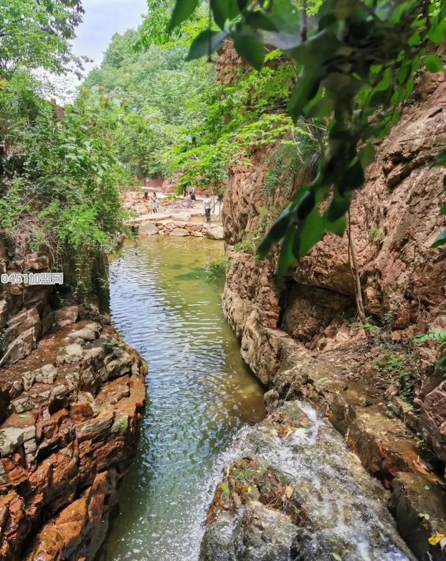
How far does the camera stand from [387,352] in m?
4.28

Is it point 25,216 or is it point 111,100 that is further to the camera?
point 111,100

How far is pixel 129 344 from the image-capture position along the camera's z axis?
28.6ft

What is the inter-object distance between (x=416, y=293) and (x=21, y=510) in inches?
182

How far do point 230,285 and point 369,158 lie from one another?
8.87 metres

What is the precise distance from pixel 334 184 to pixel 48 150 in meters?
7.48

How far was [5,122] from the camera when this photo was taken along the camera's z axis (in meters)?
6.71

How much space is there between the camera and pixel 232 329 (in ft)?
30.9

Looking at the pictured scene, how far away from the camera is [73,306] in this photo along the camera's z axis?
7246 mm

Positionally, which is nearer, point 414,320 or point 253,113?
point 414,320

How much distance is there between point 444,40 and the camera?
14.6 ft

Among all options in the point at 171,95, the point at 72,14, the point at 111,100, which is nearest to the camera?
the point at 72,14

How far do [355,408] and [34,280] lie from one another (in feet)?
17.3

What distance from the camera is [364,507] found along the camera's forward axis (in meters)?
3.02

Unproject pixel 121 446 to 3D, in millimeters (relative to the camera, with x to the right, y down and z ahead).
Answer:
(-1369, 2244, 4871)

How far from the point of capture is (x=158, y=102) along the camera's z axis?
27781 mm

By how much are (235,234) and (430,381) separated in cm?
677

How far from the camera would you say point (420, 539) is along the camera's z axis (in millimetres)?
2562

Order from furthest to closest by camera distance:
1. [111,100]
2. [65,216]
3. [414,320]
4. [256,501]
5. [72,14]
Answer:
[111,100]
[72,14]
[65,216]
[414,320]
[256,501]

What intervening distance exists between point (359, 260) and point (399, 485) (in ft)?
9.20

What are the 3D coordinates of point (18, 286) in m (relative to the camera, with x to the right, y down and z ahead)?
(-3.32, 0.10, 5.86)

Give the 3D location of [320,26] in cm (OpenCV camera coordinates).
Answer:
(13, -35, 49)

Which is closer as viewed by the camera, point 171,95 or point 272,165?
point 272,165
